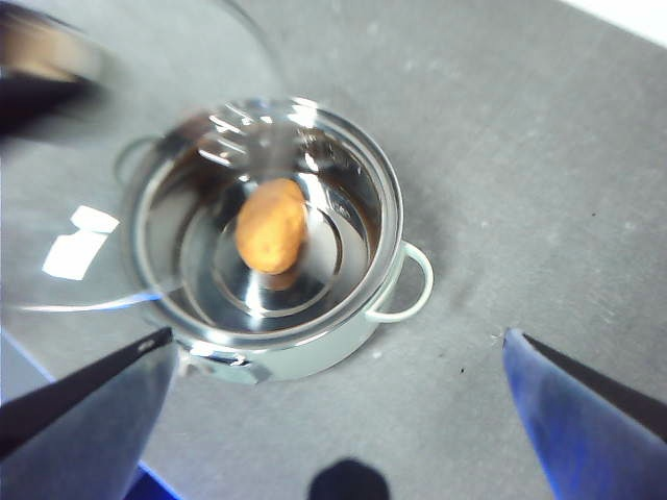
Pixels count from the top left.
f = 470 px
Query: The gripper tips — how far from the potato, in mm?
Result: 300 mm in a straight line.
